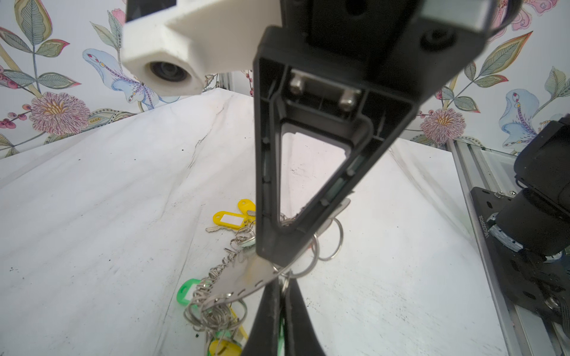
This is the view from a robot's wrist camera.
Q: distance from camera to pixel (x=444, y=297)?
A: 213mm.
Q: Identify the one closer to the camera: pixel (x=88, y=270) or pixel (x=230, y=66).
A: Pixel (x=230, y=66).
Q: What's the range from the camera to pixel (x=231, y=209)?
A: 286mm.
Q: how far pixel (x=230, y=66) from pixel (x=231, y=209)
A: 204mm.
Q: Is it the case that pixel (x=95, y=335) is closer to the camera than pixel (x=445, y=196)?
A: Yes.
